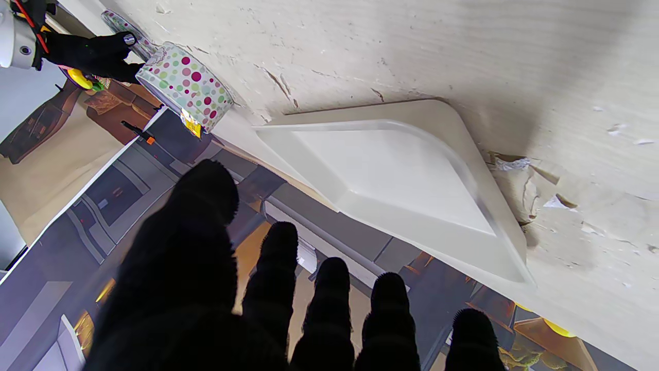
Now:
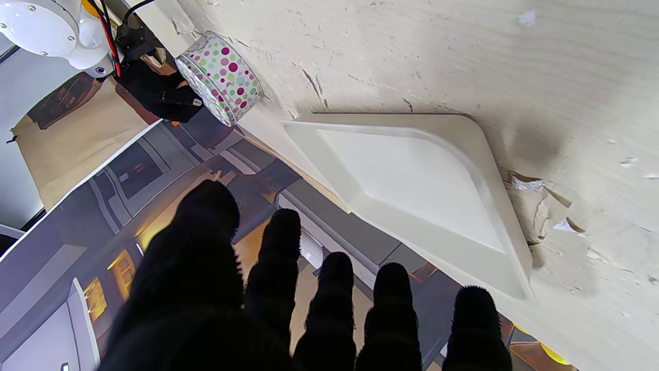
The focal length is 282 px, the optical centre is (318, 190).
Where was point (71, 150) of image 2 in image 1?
[48, 181]
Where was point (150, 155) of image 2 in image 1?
[127, 178]
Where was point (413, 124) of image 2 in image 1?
[384, 115]
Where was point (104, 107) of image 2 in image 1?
[77, 133]
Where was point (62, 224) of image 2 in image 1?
[44, 260]
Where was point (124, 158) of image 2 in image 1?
[101, 184]
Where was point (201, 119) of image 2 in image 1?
[176, 134]
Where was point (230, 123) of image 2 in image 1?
[202, 135]
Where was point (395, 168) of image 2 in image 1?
[375, 162]
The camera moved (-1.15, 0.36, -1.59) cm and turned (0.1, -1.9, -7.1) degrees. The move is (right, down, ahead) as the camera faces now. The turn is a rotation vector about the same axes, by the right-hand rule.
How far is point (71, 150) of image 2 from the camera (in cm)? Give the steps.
In image 1: (48, 181)
Lens distortion: small
With the camera's turn undone = (48, 181) rotated by (-0.1, 1.9, 7.1) degrees = (68, 150)
Parallax in x = 68 - 71 = -3 px, too small to triangulate
Depth by eye ≈ 207.9 cm
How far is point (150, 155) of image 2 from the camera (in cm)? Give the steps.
In image 1: (127, 178)
Lens distortion: small
With the camera's turn undone = (127, 178) rotated by (-0.1, 1.9, 7.1) degrees = (143, 156)
Parallax in x = 143 - 150 = -7 px, too small to triangulate
Depth by eye ≈ 100.4 cm
